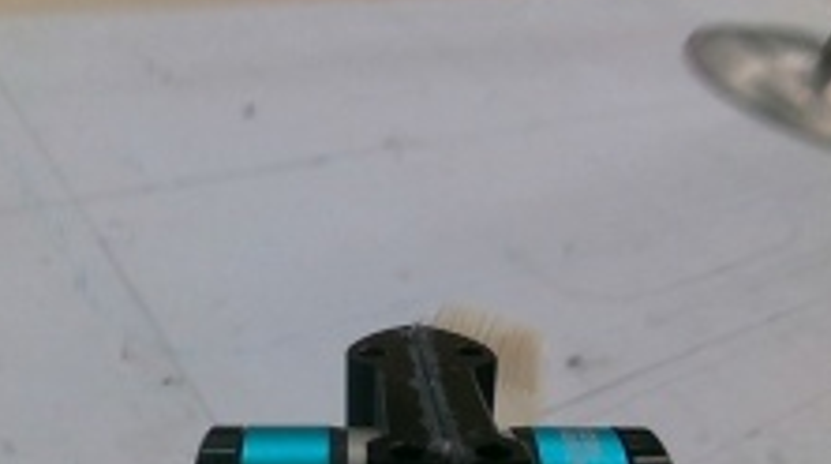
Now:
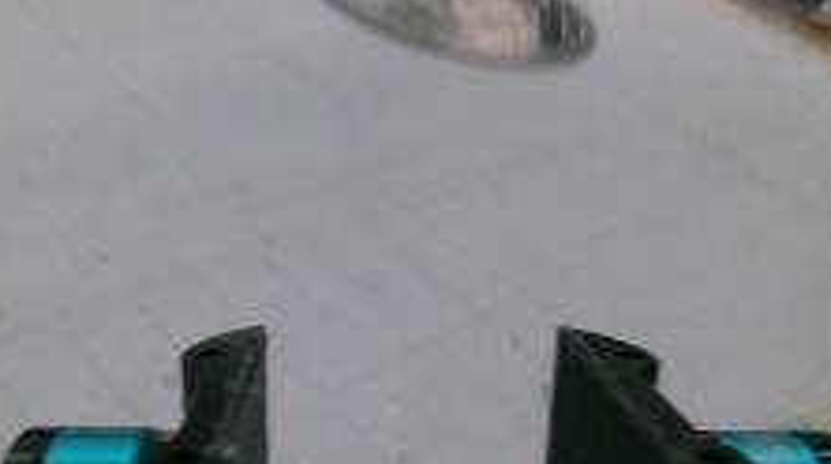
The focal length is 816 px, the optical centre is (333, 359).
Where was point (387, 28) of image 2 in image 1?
[775, 116]
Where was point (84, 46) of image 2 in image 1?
[552, 126]
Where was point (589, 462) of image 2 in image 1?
on the gripper
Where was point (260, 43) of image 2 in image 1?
[683, 129]
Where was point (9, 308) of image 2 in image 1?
[610, 358]
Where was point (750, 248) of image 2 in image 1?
out of view
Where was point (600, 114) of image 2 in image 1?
out of view
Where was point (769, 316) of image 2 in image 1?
out of view
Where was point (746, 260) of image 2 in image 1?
out of view
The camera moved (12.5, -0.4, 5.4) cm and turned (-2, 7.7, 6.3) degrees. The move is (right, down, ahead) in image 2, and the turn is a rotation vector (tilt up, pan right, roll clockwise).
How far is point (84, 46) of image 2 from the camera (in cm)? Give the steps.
In image 1: (552, 126)
Lens distortion: small
Without the rotation = (552, 126) rotated by (2, -7.7, -6.3) degrees = (412, 85)
Parallax in x = 412 − 84 = 328 px
Pixels from centre = 412 − 333 = 79 px
Depth = (focal length × move right − pixels from centre × move ahead) / parallax = (816 × 12.5 − 79 × 5.4) / 328 = (10200 − 426.6) / 328 = 9773.4 / 328 = 29.8 cm
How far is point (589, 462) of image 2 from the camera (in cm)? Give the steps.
In image 1: it moves with the camera, so can't triangulate
Depth by eye ≈ 9.5 cm
